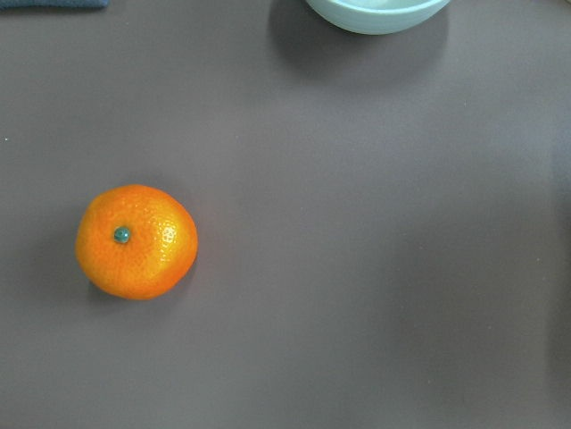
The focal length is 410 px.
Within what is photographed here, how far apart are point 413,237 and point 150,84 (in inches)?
8.88

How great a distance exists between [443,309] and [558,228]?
0.097 metres

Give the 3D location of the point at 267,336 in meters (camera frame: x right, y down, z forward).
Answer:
(-0.013, 0.083, 0.278)

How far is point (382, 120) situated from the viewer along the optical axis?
0.300 meters

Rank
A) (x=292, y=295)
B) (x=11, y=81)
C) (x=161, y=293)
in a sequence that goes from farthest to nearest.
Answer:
1. (x=11, y=81)
2. (x=292, y=295)
3. (x=161, y=293)

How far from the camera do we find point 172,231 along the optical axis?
0.245m

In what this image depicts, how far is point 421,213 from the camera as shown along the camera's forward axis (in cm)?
28.6

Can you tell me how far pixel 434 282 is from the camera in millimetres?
278

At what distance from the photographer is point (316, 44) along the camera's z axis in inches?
12.35

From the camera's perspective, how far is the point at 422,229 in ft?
0.934

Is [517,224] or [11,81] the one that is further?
[11,81]

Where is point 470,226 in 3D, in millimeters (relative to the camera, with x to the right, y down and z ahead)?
(126, 9, 283)

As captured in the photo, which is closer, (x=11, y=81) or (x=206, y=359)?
(x=206, y=359)

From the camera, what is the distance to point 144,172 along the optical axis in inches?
11.93

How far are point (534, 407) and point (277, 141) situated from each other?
0.801 ft

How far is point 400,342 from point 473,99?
180mm

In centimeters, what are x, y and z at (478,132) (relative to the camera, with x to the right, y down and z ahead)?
(13.7, -5.7, 29.4)

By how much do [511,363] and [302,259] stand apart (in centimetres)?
15.1

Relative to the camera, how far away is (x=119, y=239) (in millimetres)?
237

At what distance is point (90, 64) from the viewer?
0.321 m

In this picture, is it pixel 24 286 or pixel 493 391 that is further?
pixel 24 286

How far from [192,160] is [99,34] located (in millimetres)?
131

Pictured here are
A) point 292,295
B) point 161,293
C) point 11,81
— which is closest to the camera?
point 161,293
